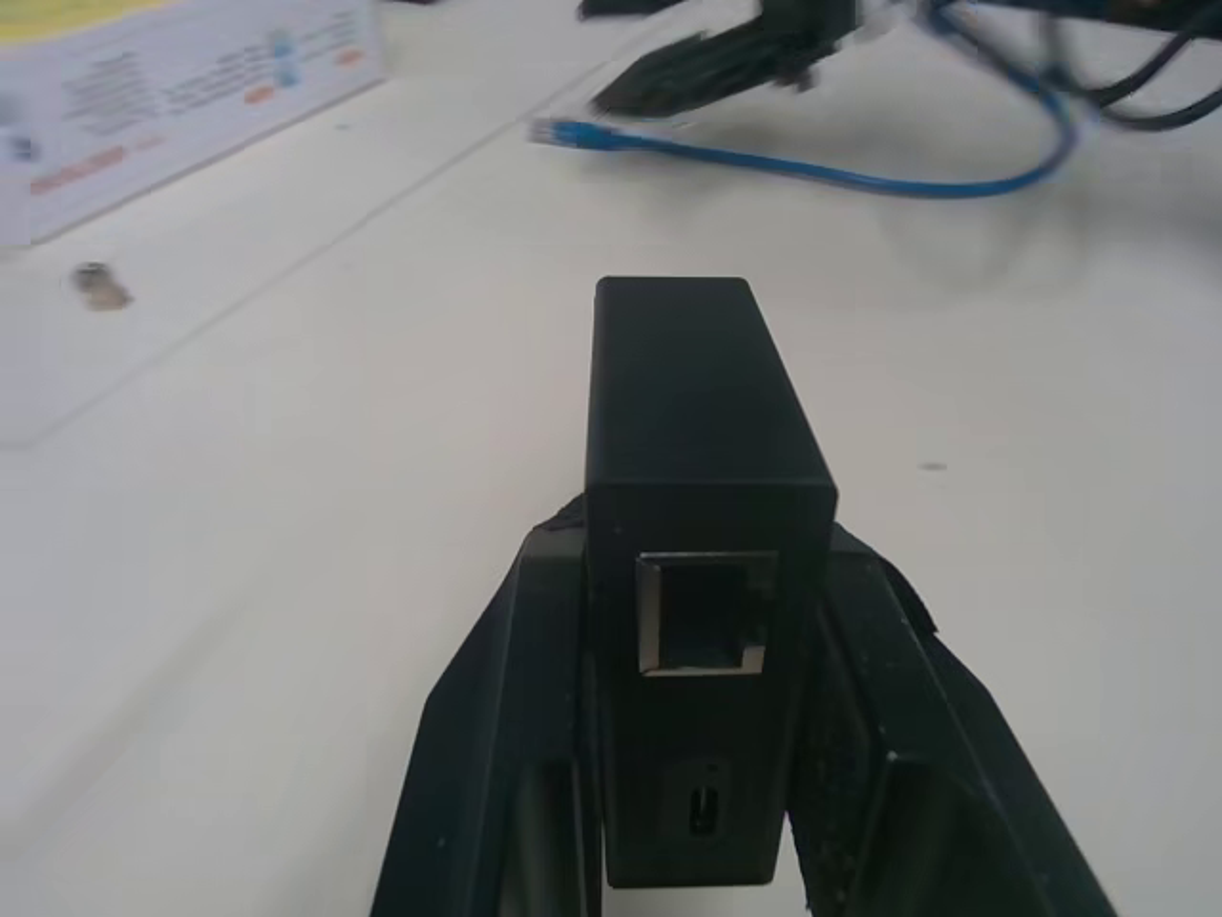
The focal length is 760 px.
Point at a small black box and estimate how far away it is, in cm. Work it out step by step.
Location: (711, 491)
Opposite edges: (590, 581), (820, 581)
Apparent size = 820 − 590 = 230 px
True size ≈ 2.0 cm
Depth = focal length × true size / apparent size = 760 × 2.0 / 230 = 6.6 cm
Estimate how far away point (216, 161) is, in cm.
31.5
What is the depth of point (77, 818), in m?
0.14
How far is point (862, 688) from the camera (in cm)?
6.1
